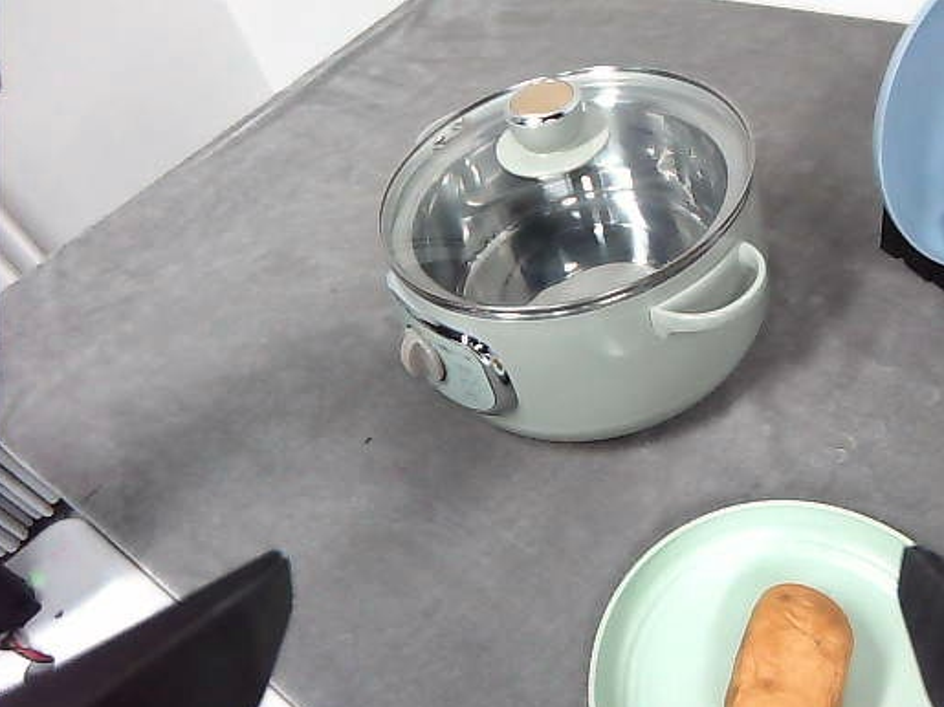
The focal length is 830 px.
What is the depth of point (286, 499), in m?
0.57
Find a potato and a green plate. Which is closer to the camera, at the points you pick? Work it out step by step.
Potato: at (789, 676), depth ≈ 38.3 cm
Green plate: at (679, 612), depth ≈ 45.6 cm
Depths: 38.3 < 45.6
Answer: potato
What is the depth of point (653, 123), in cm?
56.9
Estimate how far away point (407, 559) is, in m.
0.52
